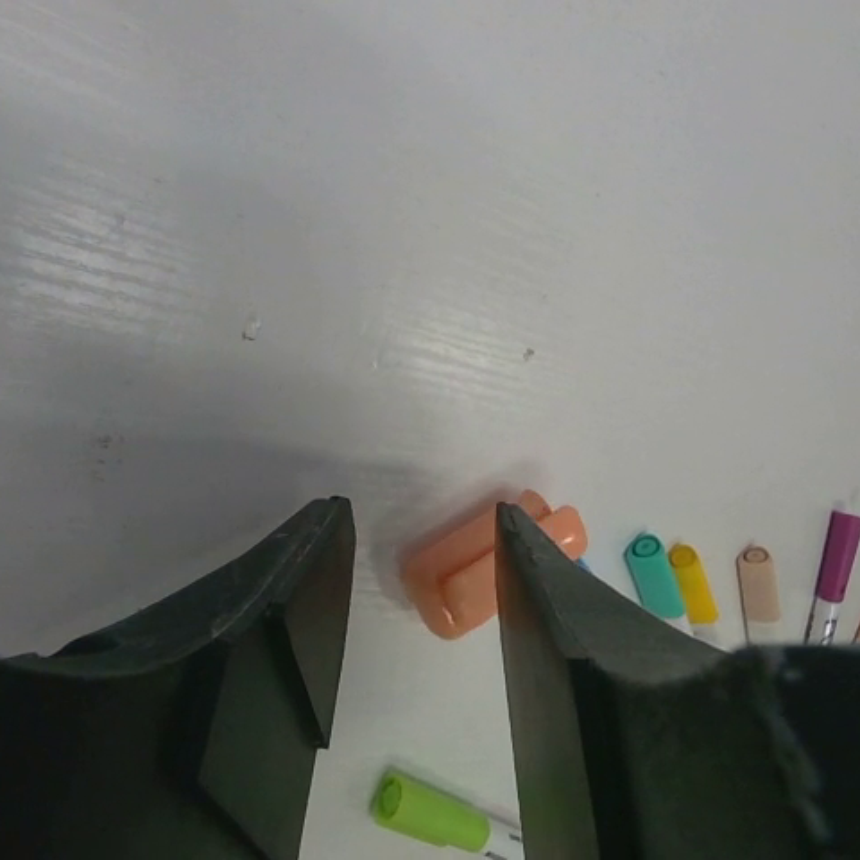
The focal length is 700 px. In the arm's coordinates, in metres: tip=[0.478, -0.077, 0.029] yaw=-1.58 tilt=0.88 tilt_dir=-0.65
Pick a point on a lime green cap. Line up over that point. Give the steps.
Lime green cap: pixel (409, 807)
Where the gripper would land: (376, 490)
Error right in the picture ≈ 0.004 m
Error up in the picture ≈ -0.085 m
Picture right, in the arm's axes = (cos(yaw), sin(yaw)) = (cos(-1.58), sin(-1.58)) = (-0.009, -1.000)
Picture up, in the arm's axes = (-sin(yaw), cos(yaw)) = (1.000, -0.009)
Move = error right × picture right + error up × picture up = 0.004 × (-0.009, -1.000) + (-0.085) × (1.000, -0.009) = (-0.085, -0.003) m
New position = tip + move = (0.478, -0.077) + (-0.085, -0.003) = (0.393, -0.080) m
Distance to move = √((-0.085)² + (-0.003)²) = 0.085 m
Lined up before moving (within 0.02 m)? 0.085 ≥ 0.02, so no
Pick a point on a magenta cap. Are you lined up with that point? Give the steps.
Magenta cap: pixel (842, 536)
Where the gripper would land: (376, 490)
Error right in the picture ≈ 0.232 m
Error up in the picture ≈ -0.062 m
Picture right, in the arm's axes = (cos(yaw), sin(yaw)) = (cos(-1.58), sin(-1.58)) = (-0.009, -1.000)
Picture up, in the arm's axes = (-sin(yaw), cos(yaw)) = (1.000, -0.009)
Move = error right × picture right + error up × picture up = 0.232 × (-0.009, -1.000) + (-0.062) × (1.000, -0.009) = (-0.064, -0.231) m
New position = tip + move = (0.478, -0.077) + (-0.064, -0.231) = (0.414, -0.308) m
Distance to move = √((-0.064)² + (-0.231)²) = 0.240 m
Lined up (within 0.02 m)? 0.240 ≥ 0.02, so no
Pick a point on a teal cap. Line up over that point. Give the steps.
Teal cap: pixel (647, 563)
Where the gripper would land: (376, 490)
Error right in the picture ≈ 0.095 m
Error up in the picture ≈ -0.040 m
Picture right, in the arm's axes = (cos(yaw), sin(yaw)) = (cos(-1.58), sin(-1.58)) = (-0.009, -1.000)
Picture up, in the arm's axes = (-sin(yaw), cos(yaw)) = (1.000, -0.009)
Move = error right × picture right + error up × picture up = 0.095 × (-0.009, -1.000) + (-0.040) × (1.000, -0.009) = (-0.041, -0.095) m
New position = tip + move = (0.478, -0.077) + (-0.041, -0.095) = (0.437, -0.172) m
Distance to move = √((-0.041)² + (-0.095)²) = 0.103 m
Lined up before moving (within 0.02 m)? 0.103 ≥ 0.02, so no
